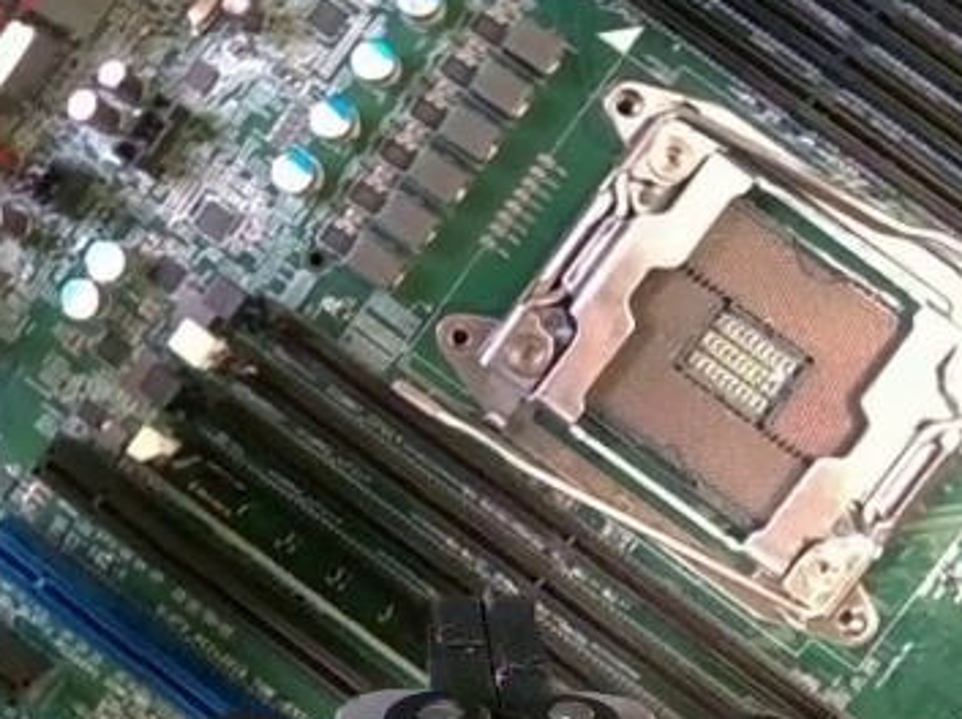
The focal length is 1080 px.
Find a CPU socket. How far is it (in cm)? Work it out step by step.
Pixel: (720, 341)
Edge pixels: (570, 235), (924, 489)
Apparent span = sqrt((924 - 570)^2 + (489 - 235)^2) = 436 px
Real span ≈ 8.2 cm
Depth = focal length * real span / apparent span = 1080 * 8.2 / 436 = 20.3 cm
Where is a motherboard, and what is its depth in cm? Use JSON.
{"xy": [557, 200], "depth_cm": 21.0}
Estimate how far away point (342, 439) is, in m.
0.209
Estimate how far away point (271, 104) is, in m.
0.215
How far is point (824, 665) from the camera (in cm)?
20.6
